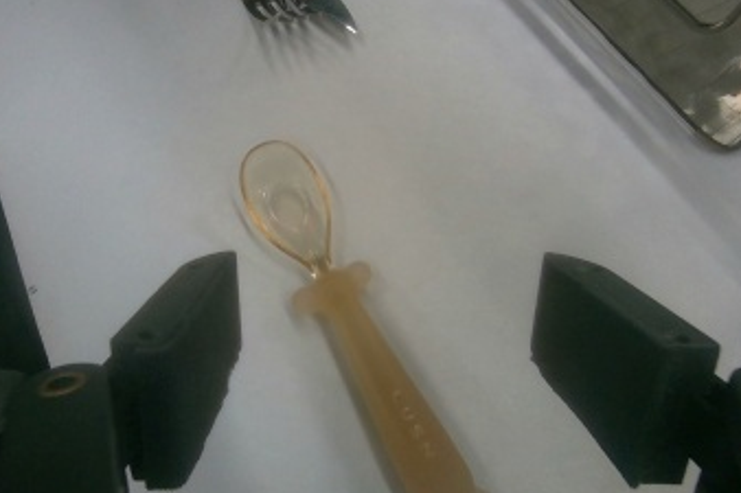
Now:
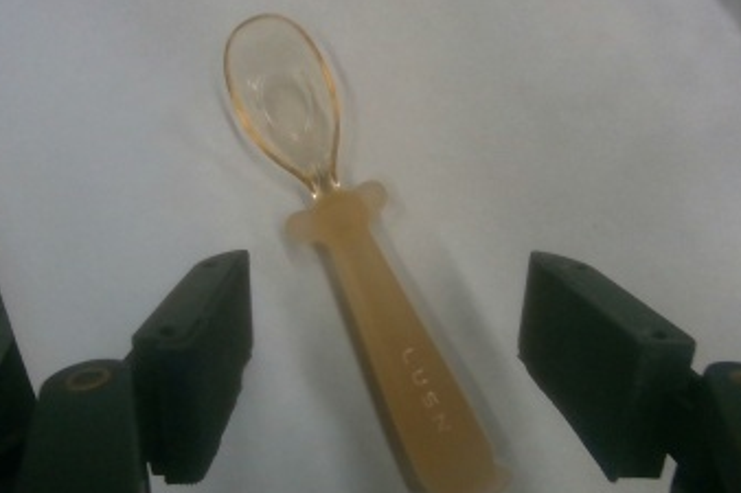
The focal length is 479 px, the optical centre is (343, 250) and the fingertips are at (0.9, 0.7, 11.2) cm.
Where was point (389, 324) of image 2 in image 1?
[379, 373]
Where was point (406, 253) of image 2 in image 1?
[391, 317]
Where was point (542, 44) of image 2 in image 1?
[484, 152]
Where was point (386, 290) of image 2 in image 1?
[375, 345]
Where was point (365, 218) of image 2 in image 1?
[354, 289]
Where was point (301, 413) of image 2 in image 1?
[311, 458]
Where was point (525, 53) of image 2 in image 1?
[472, 159]
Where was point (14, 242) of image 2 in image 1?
[64, 326]
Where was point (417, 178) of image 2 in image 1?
[396, 258]
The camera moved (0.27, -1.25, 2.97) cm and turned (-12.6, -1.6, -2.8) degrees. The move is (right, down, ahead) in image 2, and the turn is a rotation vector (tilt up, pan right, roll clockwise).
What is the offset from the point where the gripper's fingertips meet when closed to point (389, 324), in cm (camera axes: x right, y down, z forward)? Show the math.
In image 1: (379, 373)
Lens distortion: small
Corrected for the turn = (379, 373) rotated by (12.6, 1.6, 2.8) degrees = (388, 267)
Parallax in y = 267 − 324 = -57 px
Pixels from centre = 267 − 250 = 17 px
Depth = (focal length × move down − pixels from centre × move ahead) / parallax = (479 × (-1.25) − 17 × 2.97) / (-57) = (-598.75 − 50.49) / (-57) = -649.24 / (-57) = 11.4 cm
Right of the camera = (x − centre x) × depth / focal length = (389 − 343) × 11.4 / 479 = 1.1 cm
Down from the camera = (y − centre y) × depth / focal length = (324 − 250) × 11.4 / 479 = 1.8 cm
Offset = (right, down, depth) − fingertips = (1.1, 1.8, 11.4) − (0.9, 0.7, 11.2) = (0.2, 1.1, 0.2) cm
Between the fingers? maybe
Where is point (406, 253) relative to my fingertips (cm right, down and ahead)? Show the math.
In image 1: (391, 317)
Lens distortion: small
Corrected for the turn = (391, 317) rotated by (12.6, 1.6, 2.8) degrees = (403, 214)
Parallax in y = 214 − 253 = -39 px
Pixels from centre = 214 − 250 = -36 px
Depth = (focal length × move down − pixels from centre × move ahead) / parallax = (479 × (-1.25) − (-36) × 2.97) / (-39) = (-598.75 − (-106.92)) / (-39) = -491.83 / (-39) = 12.6 cm
Right of the camera = (x − centre x) × depth / focal length = (406 − 343) × 12.6 / 479 = 1.7 cm
Down from the camera = (y − centre y) × depth / focal length = (253 − 250) × 12.6 / 479 = 0.1 cm
Offset = (right, down, depth) − fingertips = (1.7, 0.1, 12.6) − (0.9, 0.7, 11.2) = (0.8, -0.6, 1.4) cm
Between the fingers? maybe
